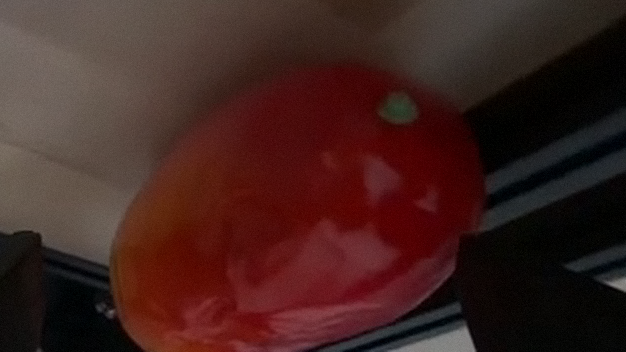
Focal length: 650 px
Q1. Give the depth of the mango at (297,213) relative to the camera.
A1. 12.5 centimetres

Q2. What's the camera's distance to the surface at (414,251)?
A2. 13.0 centimetres

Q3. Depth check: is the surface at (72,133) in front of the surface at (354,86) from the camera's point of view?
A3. no

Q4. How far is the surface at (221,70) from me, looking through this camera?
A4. 15.2 centimetres

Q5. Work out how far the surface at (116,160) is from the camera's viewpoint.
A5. 18.1 centimetres

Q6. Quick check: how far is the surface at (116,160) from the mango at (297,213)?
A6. 7.8 centimetres

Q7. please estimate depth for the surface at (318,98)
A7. 13.0 centimetres

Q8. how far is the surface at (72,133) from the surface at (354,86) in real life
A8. 8.3 centimetres

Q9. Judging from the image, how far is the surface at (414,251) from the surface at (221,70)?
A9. 6.1 centimetres

